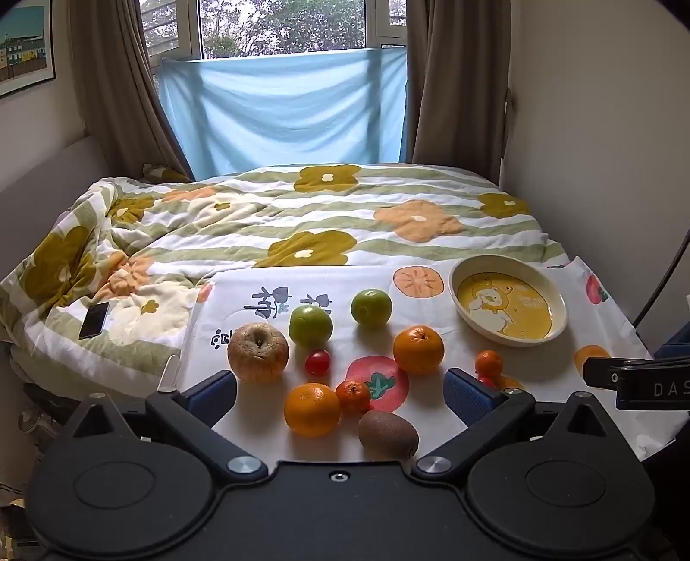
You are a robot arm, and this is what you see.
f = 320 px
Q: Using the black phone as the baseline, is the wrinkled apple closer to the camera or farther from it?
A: Closer
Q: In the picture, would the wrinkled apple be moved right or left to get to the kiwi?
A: Right
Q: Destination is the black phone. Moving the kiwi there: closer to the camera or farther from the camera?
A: Farther
